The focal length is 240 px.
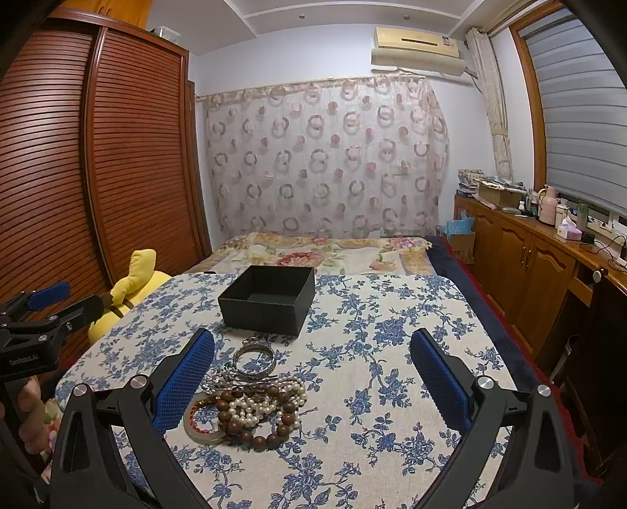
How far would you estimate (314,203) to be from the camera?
7.217 feet

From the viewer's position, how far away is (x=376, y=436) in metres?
0.189

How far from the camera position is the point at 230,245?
1.490 m

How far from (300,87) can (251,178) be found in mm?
999

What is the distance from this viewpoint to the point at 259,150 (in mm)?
2052

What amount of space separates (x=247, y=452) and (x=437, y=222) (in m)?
2.328

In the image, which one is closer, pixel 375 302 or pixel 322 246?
pixel 375 302

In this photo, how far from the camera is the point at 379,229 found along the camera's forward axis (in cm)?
221.5

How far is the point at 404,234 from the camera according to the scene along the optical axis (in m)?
2.179

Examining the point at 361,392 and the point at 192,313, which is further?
the point at 192,313

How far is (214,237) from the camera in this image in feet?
7.902

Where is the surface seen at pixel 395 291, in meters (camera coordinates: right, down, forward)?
(0.160, 0.051, 0.443)

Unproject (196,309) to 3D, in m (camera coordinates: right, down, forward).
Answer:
(-0.227, 0.088, 0.430)

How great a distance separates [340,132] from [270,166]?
714 mm

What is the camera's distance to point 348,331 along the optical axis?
35.1 centimetres

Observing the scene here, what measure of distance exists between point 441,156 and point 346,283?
201.3cm

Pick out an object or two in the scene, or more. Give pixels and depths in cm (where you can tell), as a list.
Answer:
- empty black box [266,299]
- floral tablecloth [392,333]: 33.7 cm

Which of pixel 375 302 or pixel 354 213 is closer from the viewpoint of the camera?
pixel 375 302
